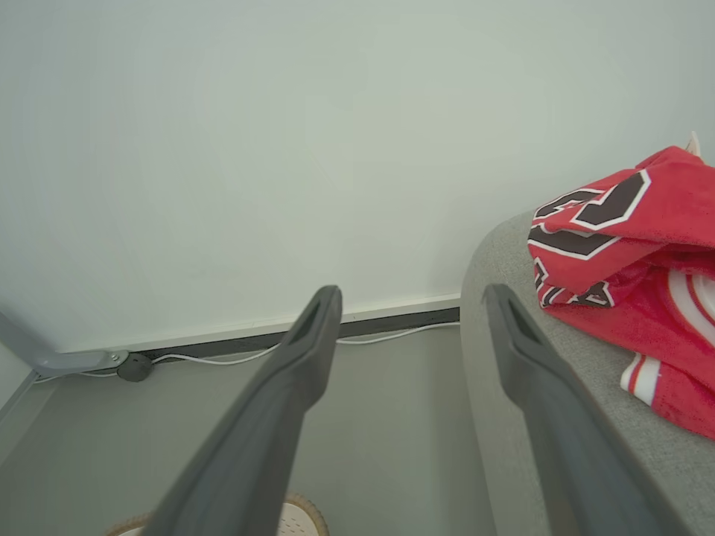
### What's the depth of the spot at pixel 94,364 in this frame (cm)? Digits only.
71.0

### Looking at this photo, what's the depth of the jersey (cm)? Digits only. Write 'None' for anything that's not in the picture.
17.7

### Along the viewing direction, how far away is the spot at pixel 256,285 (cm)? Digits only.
63.3

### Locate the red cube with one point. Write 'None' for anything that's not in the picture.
None

